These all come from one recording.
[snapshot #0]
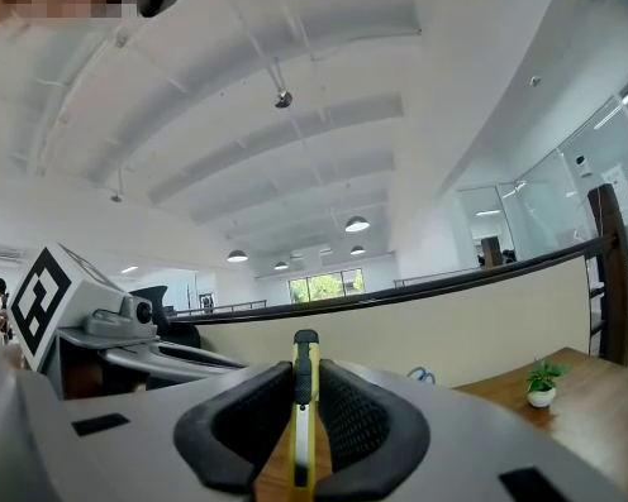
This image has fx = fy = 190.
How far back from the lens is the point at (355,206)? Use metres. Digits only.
5.33
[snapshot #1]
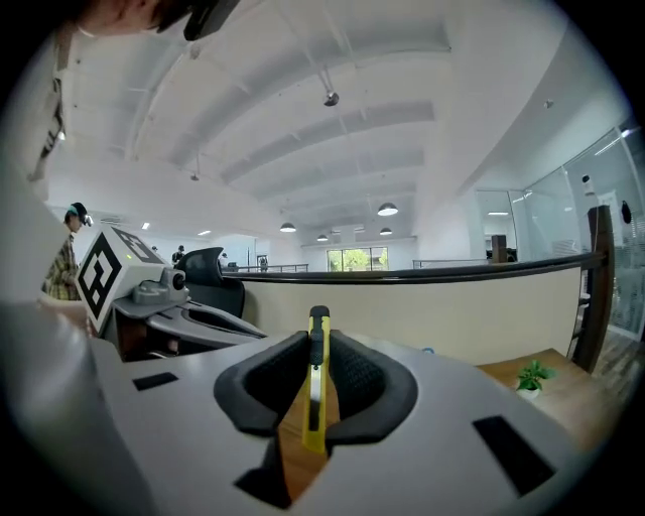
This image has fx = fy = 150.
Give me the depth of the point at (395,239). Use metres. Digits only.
5.40
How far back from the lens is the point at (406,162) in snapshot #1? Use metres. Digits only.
3.18
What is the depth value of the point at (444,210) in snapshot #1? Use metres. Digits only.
2.71
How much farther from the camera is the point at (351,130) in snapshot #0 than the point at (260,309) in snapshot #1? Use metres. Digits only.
2.43
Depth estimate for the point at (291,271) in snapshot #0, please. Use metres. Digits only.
5.79
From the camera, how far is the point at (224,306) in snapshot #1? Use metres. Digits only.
0.57
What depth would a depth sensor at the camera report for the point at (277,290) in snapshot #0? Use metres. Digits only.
5.72
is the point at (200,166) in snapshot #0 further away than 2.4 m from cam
yes
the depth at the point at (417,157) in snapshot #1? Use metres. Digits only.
2.96
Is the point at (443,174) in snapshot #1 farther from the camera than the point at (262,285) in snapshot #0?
no
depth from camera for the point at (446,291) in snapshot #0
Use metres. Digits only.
0.46
